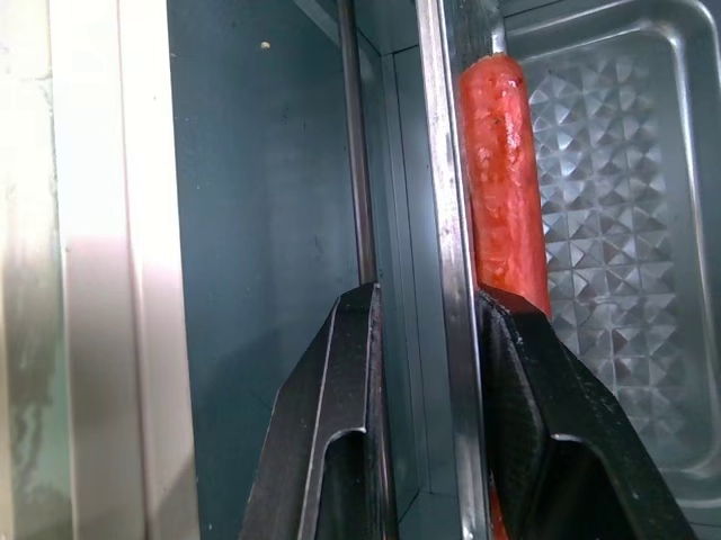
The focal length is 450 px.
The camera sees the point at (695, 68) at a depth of 7.6 inches.
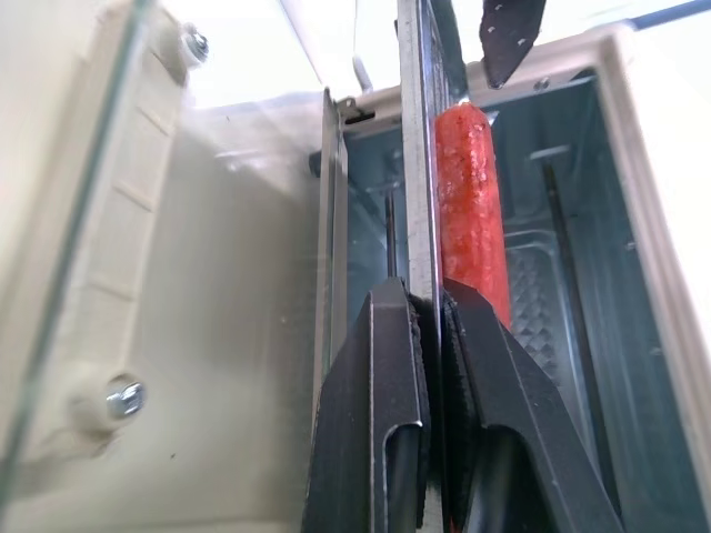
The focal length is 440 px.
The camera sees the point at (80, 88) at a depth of 6.1 inches.
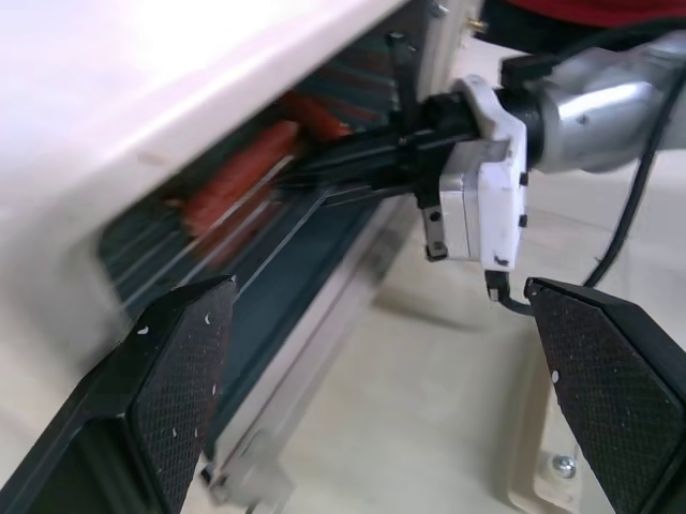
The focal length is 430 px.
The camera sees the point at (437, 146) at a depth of 7.6 inches.
